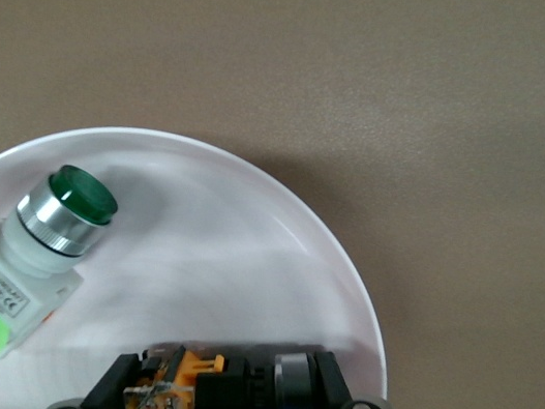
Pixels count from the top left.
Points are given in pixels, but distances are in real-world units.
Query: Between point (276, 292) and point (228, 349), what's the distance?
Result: 1.2 in
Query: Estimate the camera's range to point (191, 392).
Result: 5.0 in
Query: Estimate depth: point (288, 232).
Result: 5.7 in
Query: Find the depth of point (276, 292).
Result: 5.8 in
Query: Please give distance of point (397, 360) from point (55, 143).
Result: 5.9 in
